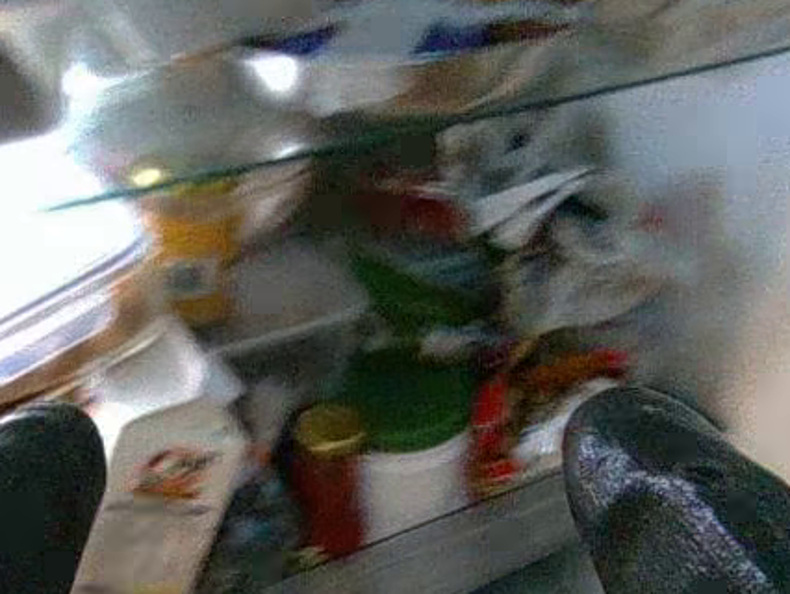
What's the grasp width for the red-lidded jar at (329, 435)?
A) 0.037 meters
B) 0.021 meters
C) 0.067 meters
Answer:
A
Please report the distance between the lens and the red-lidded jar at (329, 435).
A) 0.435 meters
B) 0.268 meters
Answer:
A
